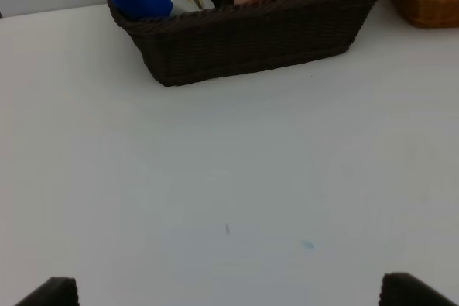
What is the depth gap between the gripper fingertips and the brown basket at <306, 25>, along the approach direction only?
It's 0.415 m.
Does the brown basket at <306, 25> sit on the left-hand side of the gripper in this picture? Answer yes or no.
No
